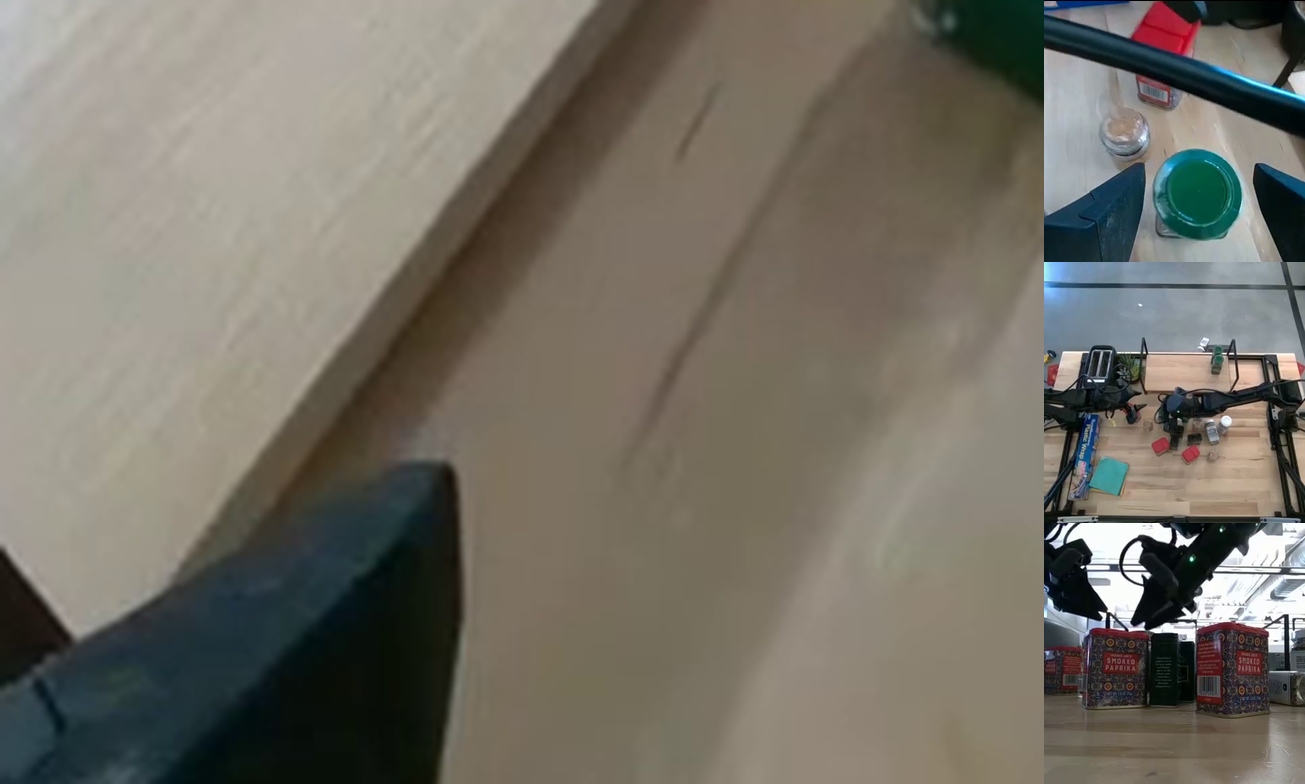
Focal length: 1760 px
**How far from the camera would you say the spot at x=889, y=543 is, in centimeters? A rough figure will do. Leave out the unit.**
27

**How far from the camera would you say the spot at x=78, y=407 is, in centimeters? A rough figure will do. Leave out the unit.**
24

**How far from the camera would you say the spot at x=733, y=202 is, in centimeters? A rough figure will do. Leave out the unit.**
30

